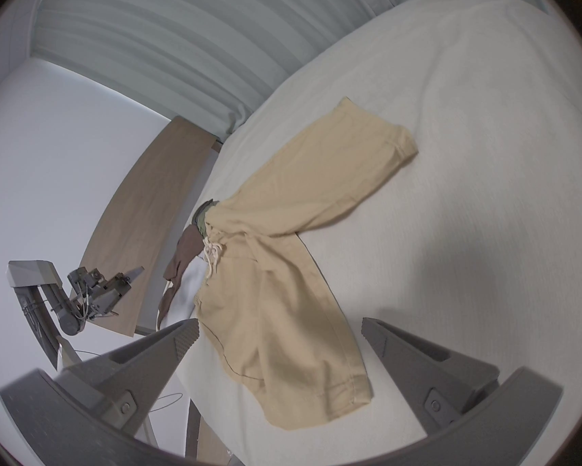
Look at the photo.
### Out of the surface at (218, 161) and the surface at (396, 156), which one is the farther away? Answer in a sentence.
In terms of distance to the camera, between the surface at (218, 161) and the surface at (396, 156) the larger belongs to the surface at (218, 161).

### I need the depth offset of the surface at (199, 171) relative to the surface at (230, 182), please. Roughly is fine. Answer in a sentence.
In this image, the surface at (199, 171) is behind the surface at (230, 182) by roughly 52 centimeters.

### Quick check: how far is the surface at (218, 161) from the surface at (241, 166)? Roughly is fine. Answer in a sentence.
As the crow flies, the surface at (218, 161) to the surface at (241, 166) is 58 centimeters.

